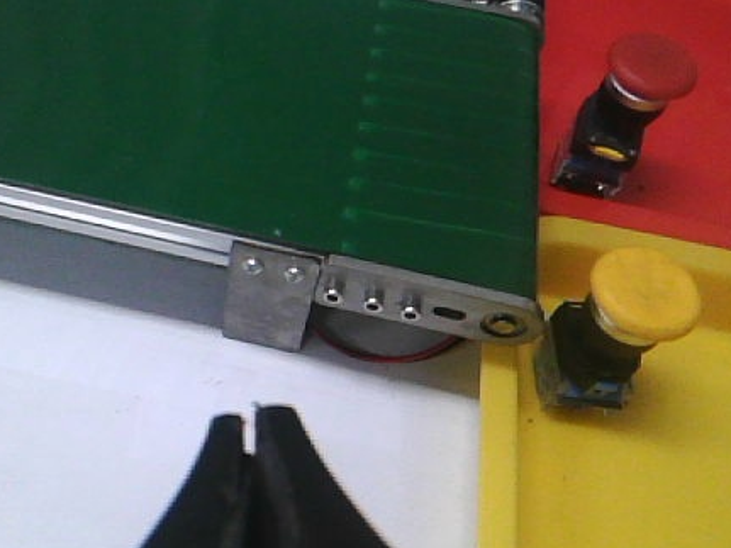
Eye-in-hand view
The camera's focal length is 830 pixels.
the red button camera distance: 14.2 inches.
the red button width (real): 1.4 inches.
